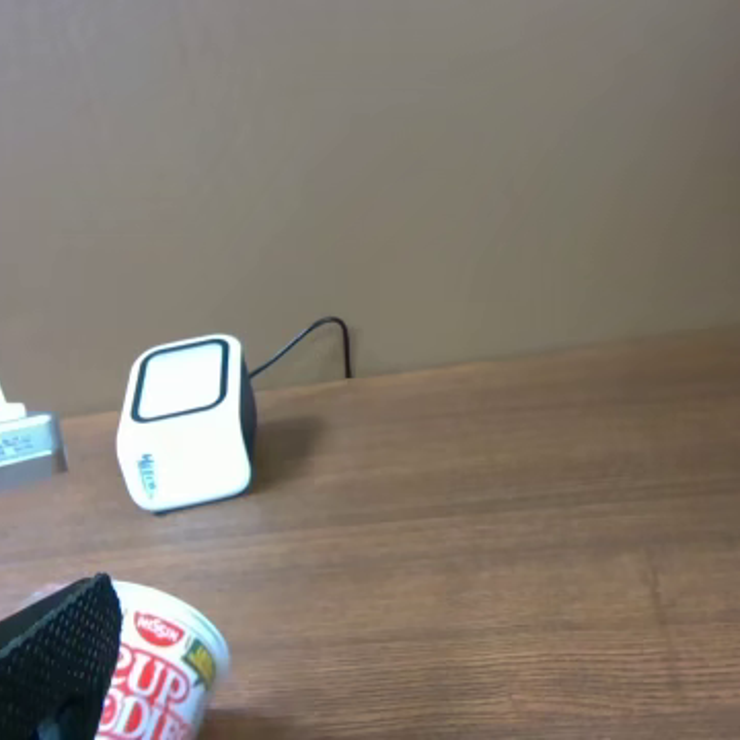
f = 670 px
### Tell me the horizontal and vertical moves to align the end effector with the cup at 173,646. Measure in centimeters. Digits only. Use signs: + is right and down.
-9.9, +12.5

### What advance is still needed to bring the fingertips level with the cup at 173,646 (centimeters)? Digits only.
10.8

